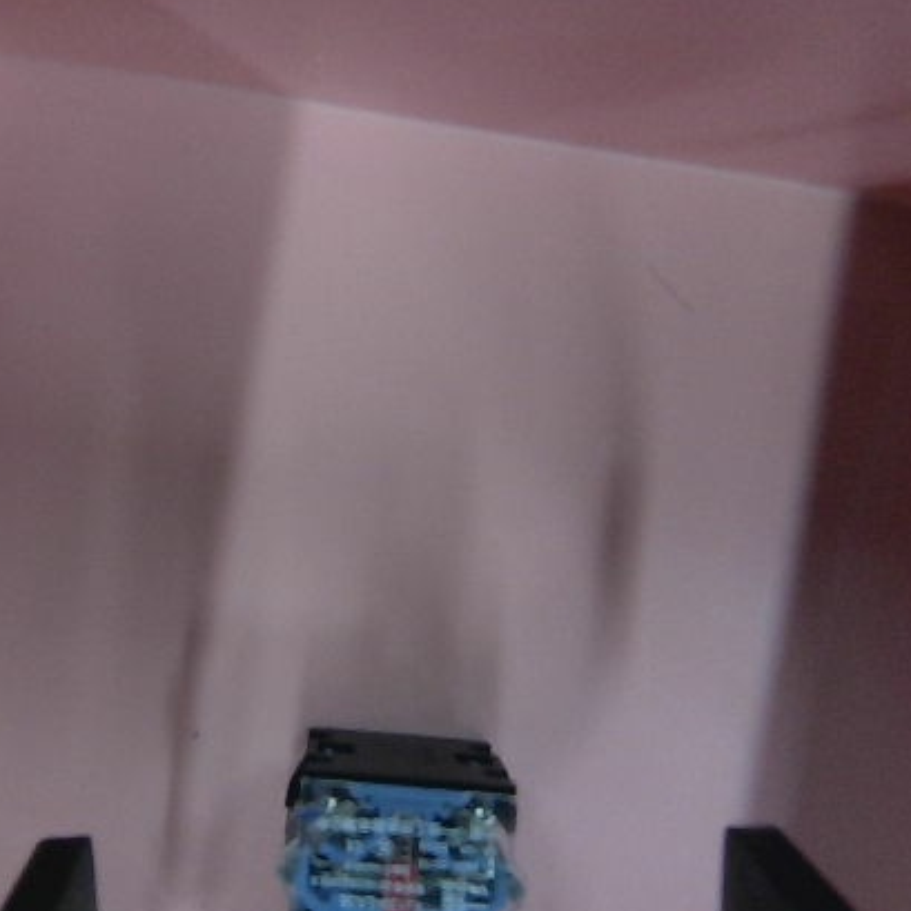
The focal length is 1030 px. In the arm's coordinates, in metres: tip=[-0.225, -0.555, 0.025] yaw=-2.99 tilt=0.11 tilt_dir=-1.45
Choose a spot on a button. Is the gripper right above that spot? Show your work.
Button: pixel (399, 869)
Spot straight below the gripper: (402, 856)
Gap right in the picture ≈ -0.001 m
Gap up in the picture ≈ 0.001 m
Picture right, in the arm's axes = (cos(yaw), sin(yaw)) = (cos(-2.99), sin(-2.99)) = (-0.989, -0.151)
Picture up, in the arm's axes = (-sin(yaw), cos(yaw)) = (0.151, -0.989)
Move = gap right · picture right + gap up · picture up = -0.001 · (-0.989, -0.151) + 0.001 · (0.151, -0.989) = (0.001, -0.001) m
Target = tip + move = (-0.225, -0.555) + (0.001, -0.001) = (-0.224, -0.556) m
Distance to move = √(0.001² + (-0.001)²) = 0.001 m
Lined up (within 0.02 m)? 0.001 < 0.02, so yes
